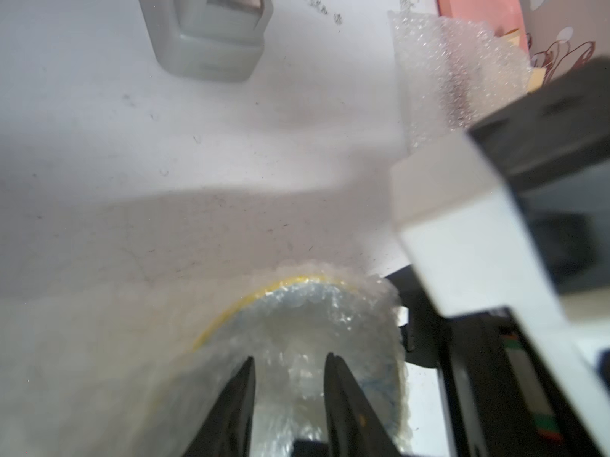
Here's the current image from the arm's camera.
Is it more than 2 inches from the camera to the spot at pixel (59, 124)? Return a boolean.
True
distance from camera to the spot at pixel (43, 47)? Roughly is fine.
The distance between the lens and the spot at pixel (43, 47) is 4 inches.
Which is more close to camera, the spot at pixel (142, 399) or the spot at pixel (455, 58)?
Comparing the spot at pixel (142, 399) and the spot at pixel (455, 58), the smaller distance from the camera belongs to the spot at pixel (142, 399).
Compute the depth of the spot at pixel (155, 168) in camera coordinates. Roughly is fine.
From the lens, the spot at pixel (155, 168) is about 5 inches away.
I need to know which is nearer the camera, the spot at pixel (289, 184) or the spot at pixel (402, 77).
Of the spot at pixel (289, 184) and the spot at pixel (402, 77), the lower depth value goes to the spot at pixel (289, 184).
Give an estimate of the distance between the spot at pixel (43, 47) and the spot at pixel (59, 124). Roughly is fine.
Straight-line distance, the spot at pixel (43, 47) to the spot at pixel (59, 124): 1 inch.
